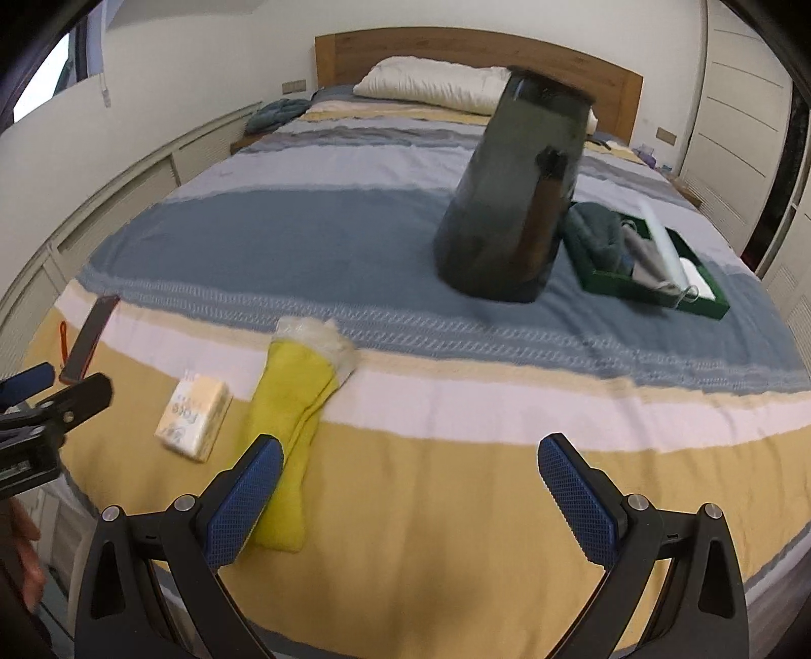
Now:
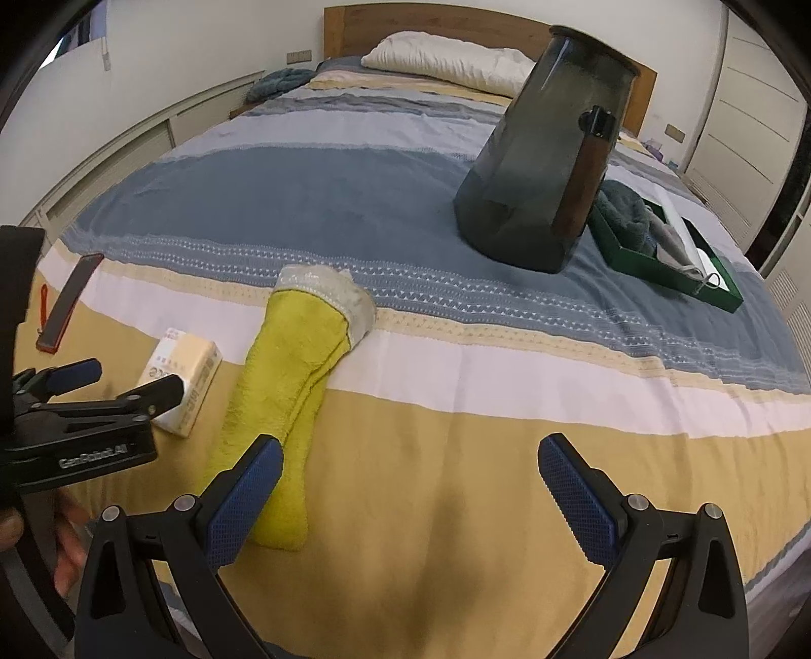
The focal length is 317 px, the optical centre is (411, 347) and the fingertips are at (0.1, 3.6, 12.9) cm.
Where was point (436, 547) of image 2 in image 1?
[412, 554]
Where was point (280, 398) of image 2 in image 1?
[280, 429]
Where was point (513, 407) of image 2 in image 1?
[478, 433]
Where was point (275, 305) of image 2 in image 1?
[274, 354]
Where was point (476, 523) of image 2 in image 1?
[445, 534]
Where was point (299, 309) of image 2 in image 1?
[293, 357]
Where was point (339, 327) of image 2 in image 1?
[326, 371]
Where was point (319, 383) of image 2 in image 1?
[312, 417]
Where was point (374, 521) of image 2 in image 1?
[359, 529]
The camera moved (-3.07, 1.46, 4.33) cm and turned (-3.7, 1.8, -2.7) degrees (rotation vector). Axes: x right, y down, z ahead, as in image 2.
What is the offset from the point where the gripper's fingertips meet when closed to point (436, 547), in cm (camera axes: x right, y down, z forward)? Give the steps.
Same point in image 1: (412, 554)
Lens distortion: too large to triangulate
Depth ≈ 17.1 cm
Right of the camera ≈ 1.6 cm
Down from the camera ≈ 12.6 cm
Offset = (right, down, depth) - fingertips = (1.6, 12.6, 17.1) - (0.1, 3.6, 12.9) = (1.5, 9.0, 4.2) cm
Between the fingers? no
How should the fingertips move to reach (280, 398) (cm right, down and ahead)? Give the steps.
Same point in image 1: (280, 429)
Lens distortion: too large to triangulate
Depth ≈ 18.7 cm
Right of the camera ≈ -8.3 cm
Down from the camera ≈ 3.2 cm
Offset = (right, down, depth) - fingertips = (-8.3, 3.2, 18.7) - (0.1, 3.6, 12.9) = (-8.4, -0.4, 5.8) cm
Between the fingers? no
